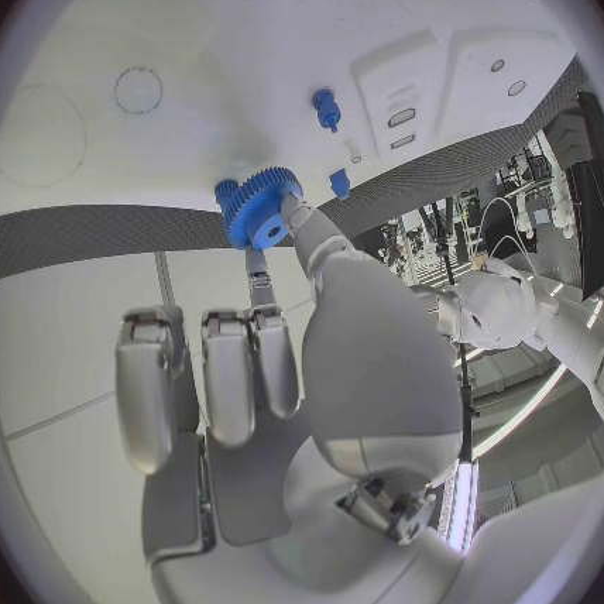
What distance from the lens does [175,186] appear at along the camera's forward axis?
0.116 metres

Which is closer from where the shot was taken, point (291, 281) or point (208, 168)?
point (208, 168)

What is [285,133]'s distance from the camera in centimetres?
11.3

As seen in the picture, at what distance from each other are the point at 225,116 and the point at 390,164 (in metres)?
0.192

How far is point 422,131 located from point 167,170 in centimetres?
21.4

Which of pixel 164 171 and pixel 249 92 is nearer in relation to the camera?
pixel 249 92

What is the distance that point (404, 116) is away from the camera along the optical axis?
10.8cm

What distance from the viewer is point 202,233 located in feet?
0.718

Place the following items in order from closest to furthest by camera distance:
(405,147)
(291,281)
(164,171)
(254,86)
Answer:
(254,86) → (164,171) → (405,147) → (291,281)

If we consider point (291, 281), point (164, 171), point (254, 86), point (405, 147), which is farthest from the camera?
point (291, 281)

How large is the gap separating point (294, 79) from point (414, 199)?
0.430 metres

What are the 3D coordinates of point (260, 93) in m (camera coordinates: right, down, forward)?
(-0.023, -0.089, 0.077)

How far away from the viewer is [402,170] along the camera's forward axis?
22.5 cm

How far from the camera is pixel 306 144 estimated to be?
0.131 meters

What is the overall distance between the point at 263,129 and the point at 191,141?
0.046m

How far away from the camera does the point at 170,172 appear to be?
0.100 meters

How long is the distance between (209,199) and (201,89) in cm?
9.8

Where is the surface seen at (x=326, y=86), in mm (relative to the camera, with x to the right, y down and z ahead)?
(14, -100, 83)

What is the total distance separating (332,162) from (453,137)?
0.480ft

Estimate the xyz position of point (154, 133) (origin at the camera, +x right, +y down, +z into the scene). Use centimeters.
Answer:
(-8.0, -7.1, 6.8)

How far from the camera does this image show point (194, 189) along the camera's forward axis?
0.427 feet

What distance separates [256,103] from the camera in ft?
0.269

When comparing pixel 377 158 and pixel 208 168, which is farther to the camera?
pixel 377 158
